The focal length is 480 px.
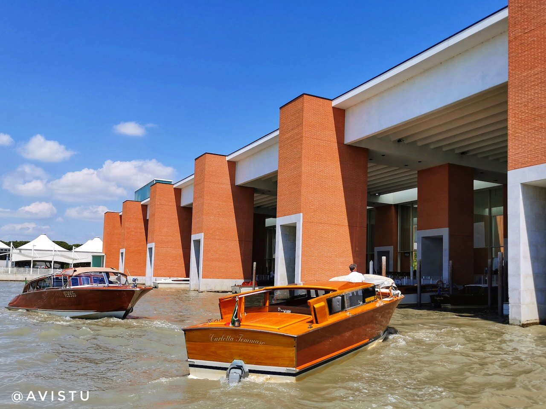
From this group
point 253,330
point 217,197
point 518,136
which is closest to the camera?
point 253,330

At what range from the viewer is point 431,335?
1148cm

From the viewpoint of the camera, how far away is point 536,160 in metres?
12.7

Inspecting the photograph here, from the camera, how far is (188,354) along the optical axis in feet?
23.9

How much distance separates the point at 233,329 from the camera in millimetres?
6910

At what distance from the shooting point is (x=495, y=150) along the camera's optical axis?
24.2 meters

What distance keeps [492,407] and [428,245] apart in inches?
795

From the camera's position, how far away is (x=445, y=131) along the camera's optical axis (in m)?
21.5

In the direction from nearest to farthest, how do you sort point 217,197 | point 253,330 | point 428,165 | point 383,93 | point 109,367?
point 253,330 < point 109,367 < point 383,93 < point 428,165 < point 217,197

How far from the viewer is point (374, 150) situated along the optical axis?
22422 mm

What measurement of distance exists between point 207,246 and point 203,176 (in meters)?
4.72

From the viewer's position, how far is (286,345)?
6.68 metres

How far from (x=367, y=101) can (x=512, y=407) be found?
53.5 feet

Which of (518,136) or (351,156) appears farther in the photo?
(351,156)

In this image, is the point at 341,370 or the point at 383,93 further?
the point at 383,93

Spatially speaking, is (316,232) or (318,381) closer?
(318,381)

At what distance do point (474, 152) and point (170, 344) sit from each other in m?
19.5

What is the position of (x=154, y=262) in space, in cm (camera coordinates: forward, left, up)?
(3928, 961, -473)

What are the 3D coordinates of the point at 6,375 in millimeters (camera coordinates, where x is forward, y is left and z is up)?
(7664, 4218, -2712)

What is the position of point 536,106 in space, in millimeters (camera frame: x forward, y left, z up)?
(12750, -6939, 2579)

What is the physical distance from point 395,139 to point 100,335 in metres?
15.9

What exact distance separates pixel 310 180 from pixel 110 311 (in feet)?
33.0

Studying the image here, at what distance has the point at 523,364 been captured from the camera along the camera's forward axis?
27.8 ft
